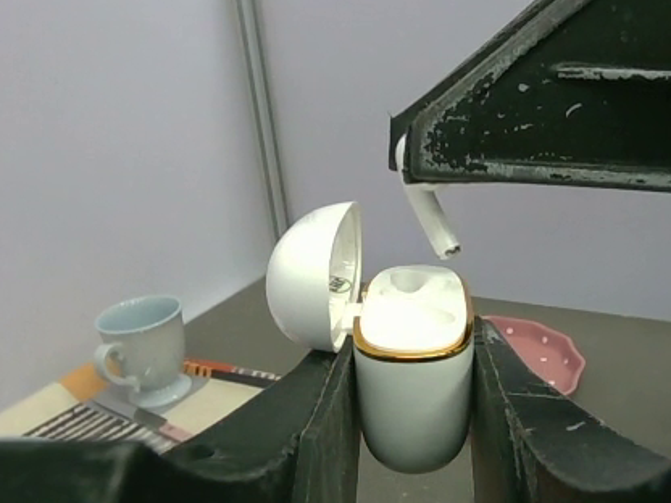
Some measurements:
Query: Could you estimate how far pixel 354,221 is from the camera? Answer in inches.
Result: The camera is 5.6 inches from pixel 354,221.
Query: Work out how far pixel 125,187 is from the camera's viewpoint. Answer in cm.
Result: I'd say 80.7 centimeters.
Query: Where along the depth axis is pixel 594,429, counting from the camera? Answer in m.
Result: Roughly 0.081 meters.
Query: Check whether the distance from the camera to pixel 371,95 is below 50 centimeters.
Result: No
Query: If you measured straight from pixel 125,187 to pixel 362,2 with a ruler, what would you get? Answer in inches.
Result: The distance is about 15.2 inches.
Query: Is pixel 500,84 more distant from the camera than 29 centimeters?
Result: No
